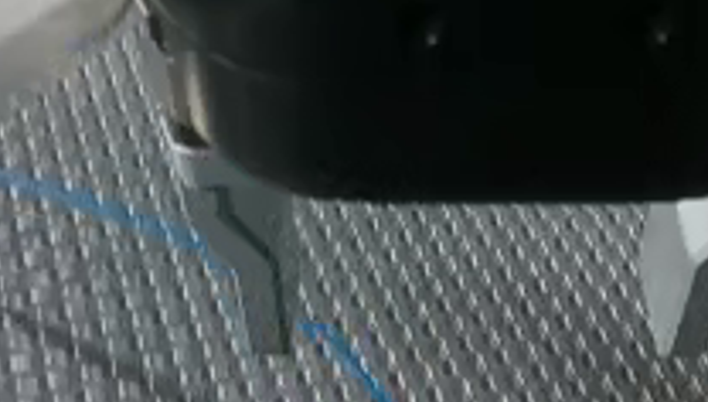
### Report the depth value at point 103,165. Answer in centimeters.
60.2

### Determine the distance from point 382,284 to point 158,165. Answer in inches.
6.2

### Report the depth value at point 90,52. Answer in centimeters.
69.1

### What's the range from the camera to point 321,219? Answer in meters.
0.581

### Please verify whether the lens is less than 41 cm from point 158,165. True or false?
false

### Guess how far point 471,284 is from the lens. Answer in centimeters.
55.1

